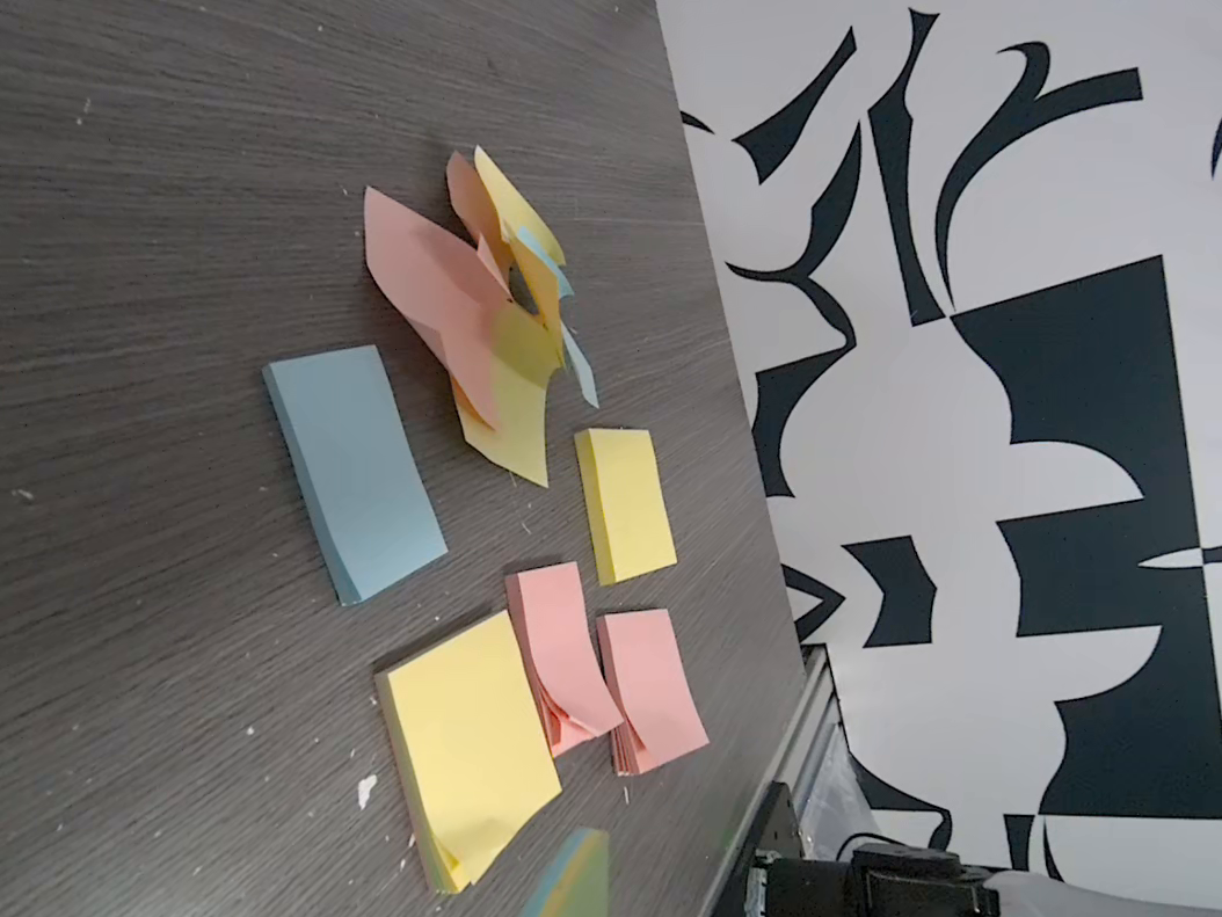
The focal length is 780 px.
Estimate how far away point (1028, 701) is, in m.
0.689
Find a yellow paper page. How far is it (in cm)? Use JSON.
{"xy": [478, 773], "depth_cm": 29.2}
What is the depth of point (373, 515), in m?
0.269
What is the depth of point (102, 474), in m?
0.198
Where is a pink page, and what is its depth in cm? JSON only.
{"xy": [547, 613], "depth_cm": 35.0}
